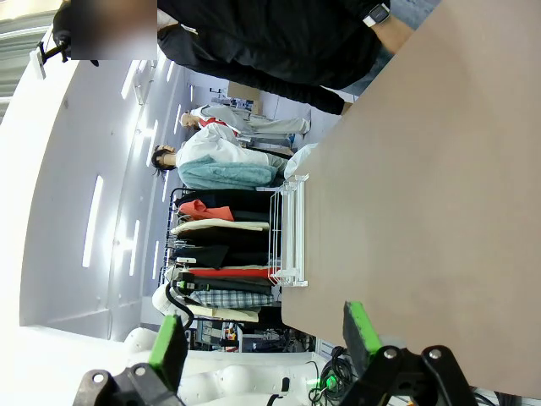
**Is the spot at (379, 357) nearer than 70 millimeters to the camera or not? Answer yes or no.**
no

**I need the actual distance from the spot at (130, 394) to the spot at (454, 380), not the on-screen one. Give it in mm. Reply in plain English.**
Taking depth into account, the spot at (130, 394) and the spot at (454, 380) are 103 millimeters apart.

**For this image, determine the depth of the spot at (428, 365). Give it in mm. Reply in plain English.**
The spot at (428, 365) has a depth from the camera of 82 millimeters.

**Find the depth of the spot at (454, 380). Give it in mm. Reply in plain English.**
From the viewpoint of this photo, the spot at (454, 380) is 73 millimeters away.

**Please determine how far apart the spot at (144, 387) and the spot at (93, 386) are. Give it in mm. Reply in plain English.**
The Euclidean distance from the spot at (144, 387) to the spot at (93, 386) measures 19 millimeters.

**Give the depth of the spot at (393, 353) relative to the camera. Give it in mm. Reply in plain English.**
Relative to the camera, the spot at (393, 353) sits at a depth of 92 millimeters.

